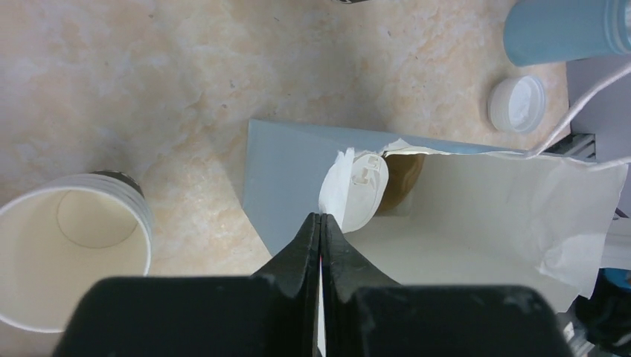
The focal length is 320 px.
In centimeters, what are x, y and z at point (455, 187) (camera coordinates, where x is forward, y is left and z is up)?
(34.2, -14.4, -0.9)

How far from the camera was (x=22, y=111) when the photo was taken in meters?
0.29

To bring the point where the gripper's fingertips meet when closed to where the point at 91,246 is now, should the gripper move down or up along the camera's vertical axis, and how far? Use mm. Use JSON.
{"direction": "down", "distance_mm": 41}

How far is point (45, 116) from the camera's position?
0.965 ft

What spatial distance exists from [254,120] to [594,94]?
2.303 feet

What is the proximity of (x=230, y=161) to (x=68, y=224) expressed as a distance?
162mm

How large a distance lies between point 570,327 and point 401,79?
2.590 feet

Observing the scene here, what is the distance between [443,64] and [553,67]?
0.902 ft

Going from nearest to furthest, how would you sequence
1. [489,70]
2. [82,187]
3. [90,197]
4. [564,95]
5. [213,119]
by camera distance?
1. [82,187]
2. [90,197]
3. [213,119]
4. [489,70]
5. [564,95]

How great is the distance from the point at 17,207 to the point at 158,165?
0.17 metres

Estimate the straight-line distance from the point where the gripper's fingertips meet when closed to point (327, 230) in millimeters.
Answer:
32

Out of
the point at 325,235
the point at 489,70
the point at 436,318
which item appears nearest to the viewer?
the point at 436,318

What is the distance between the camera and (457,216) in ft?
1.10

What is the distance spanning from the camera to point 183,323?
30 mm

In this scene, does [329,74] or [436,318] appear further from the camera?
[329,74]

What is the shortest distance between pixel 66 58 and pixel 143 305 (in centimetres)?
36.1

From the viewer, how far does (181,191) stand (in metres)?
0.36

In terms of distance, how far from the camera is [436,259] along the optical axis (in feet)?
1.00

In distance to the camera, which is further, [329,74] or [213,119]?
[329,74]

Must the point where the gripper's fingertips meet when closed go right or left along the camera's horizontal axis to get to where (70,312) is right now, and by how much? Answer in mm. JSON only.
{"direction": "left", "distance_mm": 162}

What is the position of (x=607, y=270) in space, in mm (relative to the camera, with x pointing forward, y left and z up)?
(787, -710, -227)

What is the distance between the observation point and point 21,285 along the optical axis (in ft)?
0.66

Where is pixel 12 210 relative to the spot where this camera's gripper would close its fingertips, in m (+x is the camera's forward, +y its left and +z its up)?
(0.030, 0.173, 0.002)

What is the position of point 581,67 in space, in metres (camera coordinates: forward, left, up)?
(0.642, -0.527, 0.225)

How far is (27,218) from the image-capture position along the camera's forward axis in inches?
8.30

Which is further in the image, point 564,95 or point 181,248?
point 564,95

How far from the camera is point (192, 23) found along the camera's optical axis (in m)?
0.33
